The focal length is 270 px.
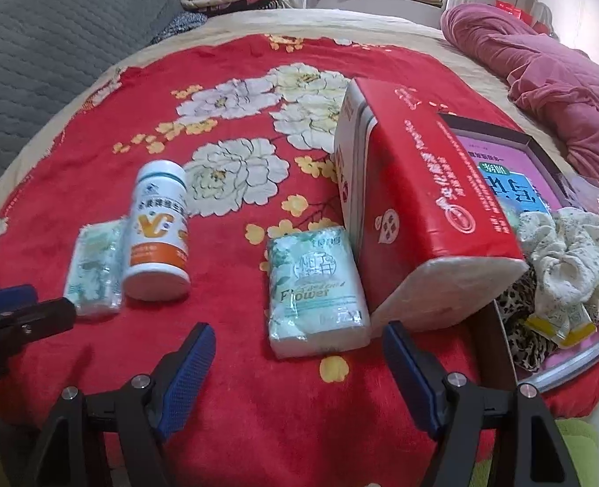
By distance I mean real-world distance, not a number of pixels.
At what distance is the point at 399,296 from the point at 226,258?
124mm

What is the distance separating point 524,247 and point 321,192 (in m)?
0.17

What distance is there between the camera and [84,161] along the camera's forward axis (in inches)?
10.97

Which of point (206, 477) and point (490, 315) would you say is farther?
point (490, 315)

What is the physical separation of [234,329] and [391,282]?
9.5 cm

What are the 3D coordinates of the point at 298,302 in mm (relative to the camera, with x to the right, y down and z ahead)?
(-1, 30, 136)

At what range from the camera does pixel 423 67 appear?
464 millimetres

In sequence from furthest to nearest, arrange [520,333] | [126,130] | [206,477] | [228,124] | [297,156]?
[126,130] > [228,124] > [297,156] > [520,333] > [206,477]

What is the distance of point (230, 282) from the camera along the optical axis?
0.582ft

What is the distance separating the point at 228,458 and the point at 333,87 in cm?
44.9

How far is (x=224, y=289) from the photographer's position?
0.17 m

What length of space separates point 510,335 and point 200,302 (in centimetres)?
21.0

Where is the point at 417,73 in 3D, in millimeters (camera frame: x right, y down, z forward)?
(240, -351, 435)

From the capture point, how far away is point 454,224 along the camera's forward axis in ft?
0.33

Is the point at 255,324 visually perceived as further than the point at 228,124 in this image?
No

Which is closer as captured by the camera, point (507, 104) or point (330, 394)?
point (330, 394)

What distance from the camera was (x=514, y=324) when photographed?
0.13 m

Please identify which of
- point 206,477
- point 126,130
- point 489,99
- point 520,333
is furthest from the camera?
point 489,99

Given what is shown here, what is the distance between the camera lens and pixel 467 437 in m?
0.05

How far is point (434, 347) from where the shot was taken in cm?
14.6

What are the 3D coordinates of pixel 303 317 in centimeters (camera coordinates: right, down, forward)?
(0.2, 3.7, 13.0)

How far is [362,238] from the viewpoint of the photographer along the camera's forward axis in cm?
15.1

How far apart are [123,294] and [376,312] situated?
0.564ft
